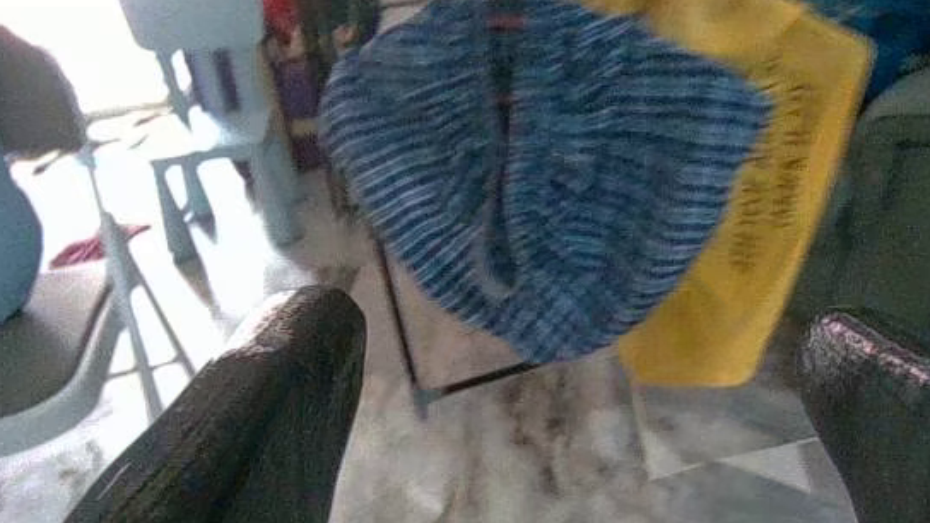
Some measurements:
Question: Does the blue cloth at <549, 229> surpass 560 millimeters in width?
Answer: nope

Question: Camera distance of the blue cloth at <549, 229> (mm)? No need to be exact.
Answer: 681 millimeters

